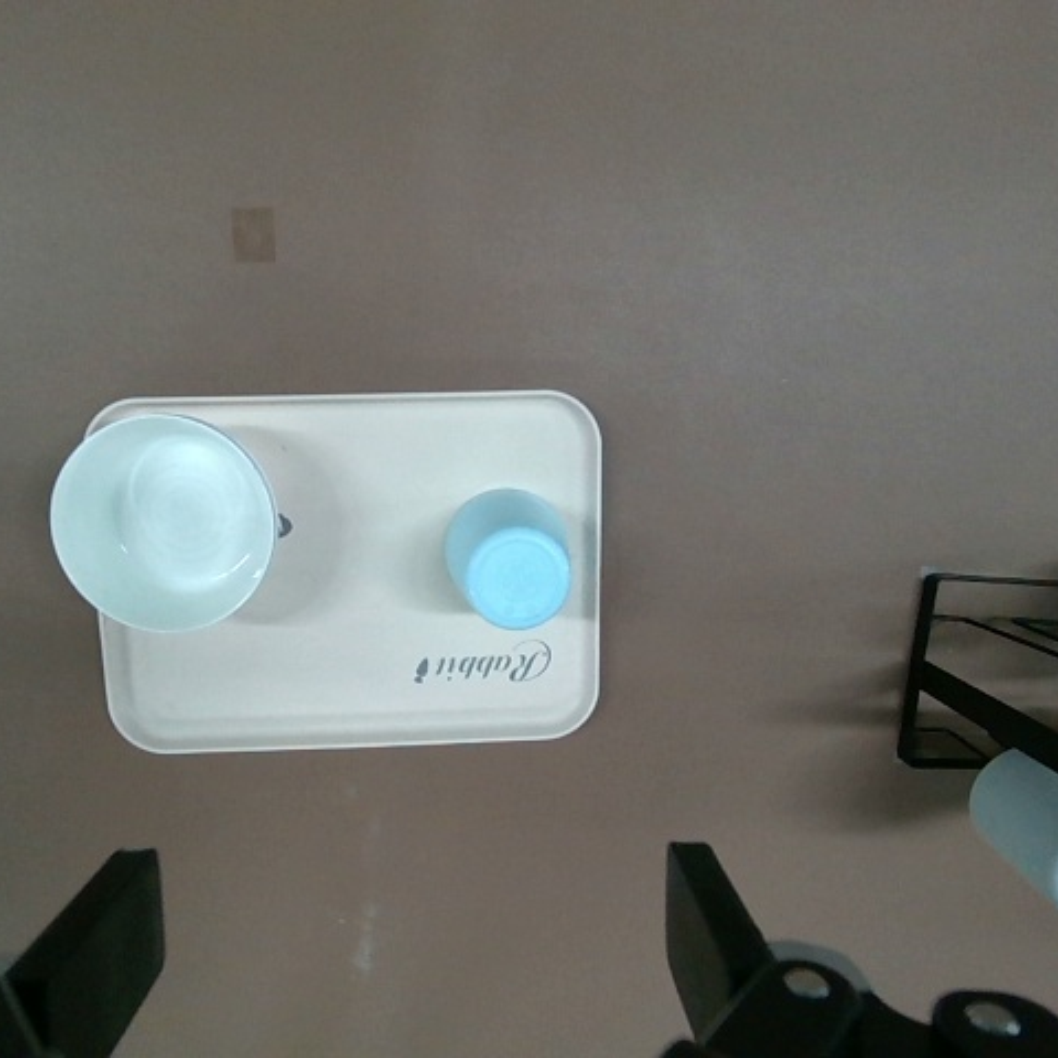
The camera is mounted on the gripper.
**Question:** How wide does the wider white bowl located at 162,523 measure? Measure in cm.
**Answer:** About 11.7 centimetres

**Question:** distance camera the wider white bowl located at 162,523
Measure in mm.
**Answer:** About 498 millimetres

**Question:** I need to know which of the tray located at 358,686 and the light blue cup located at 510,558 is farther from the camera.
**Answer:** The tray

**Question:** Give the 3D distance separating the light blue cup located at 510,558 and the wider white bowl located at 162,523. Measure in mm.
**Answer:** About 210 millimetres

